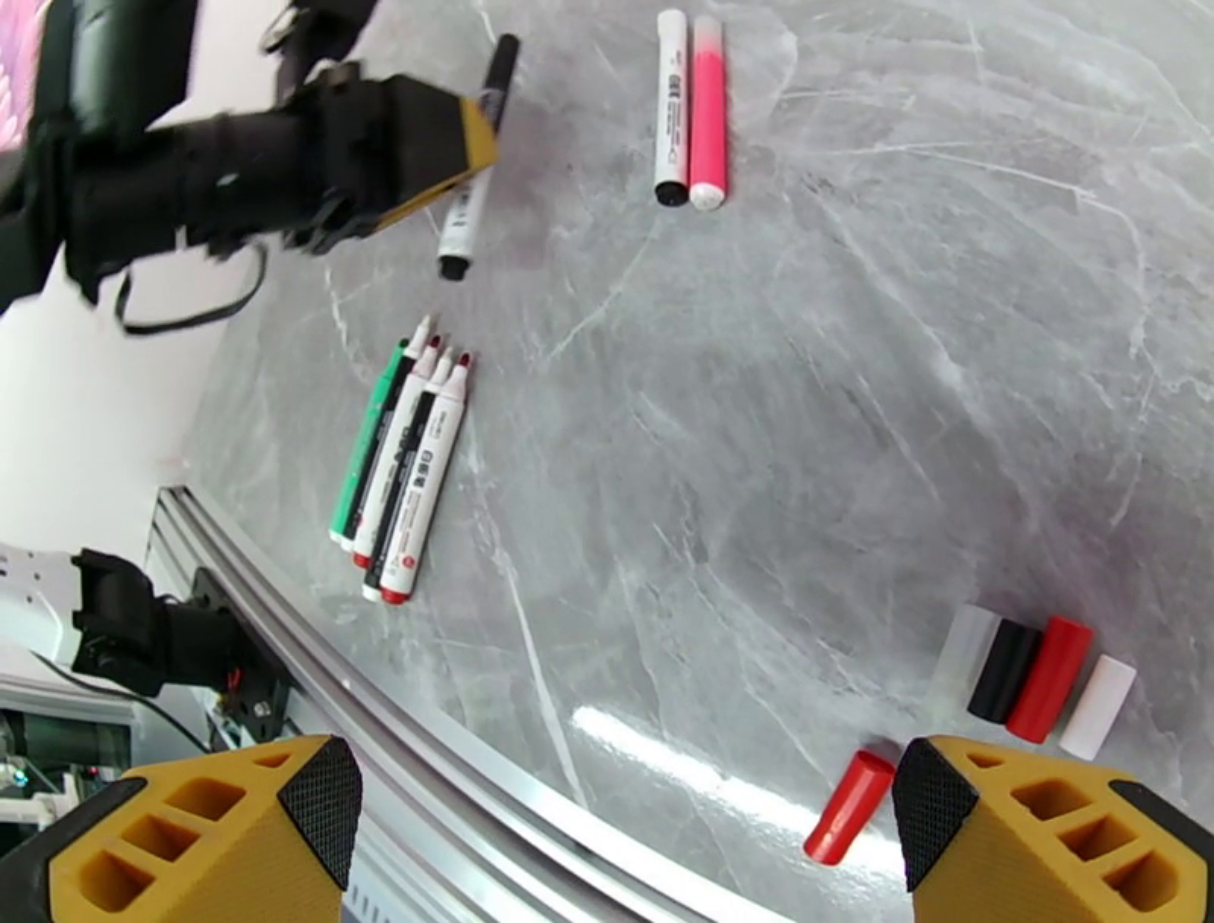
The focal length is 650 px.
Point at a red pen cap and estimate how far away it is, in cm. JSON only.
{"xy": [1069, 639], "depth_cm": 14.8}
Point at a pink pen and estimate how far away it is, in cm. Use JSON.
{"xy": [710, 187], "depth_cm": 25.6}
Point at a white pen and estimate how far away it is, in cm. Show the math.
Position in the image: (407, 542)
Edges: (390, 603), (461, 355)
Apparent size = sqrt((461 - 390)^2 + (603 - 355)^2) = 258 px
Real size ≈ 13.1 cm
Distance from the camera = focal length * real size / apparent size = 650 * 13.1 / 258 = 33.0 cm
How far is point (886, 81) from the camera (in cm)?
23.2
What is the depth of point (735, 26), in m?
0.29
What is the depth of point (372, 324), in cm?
39.0
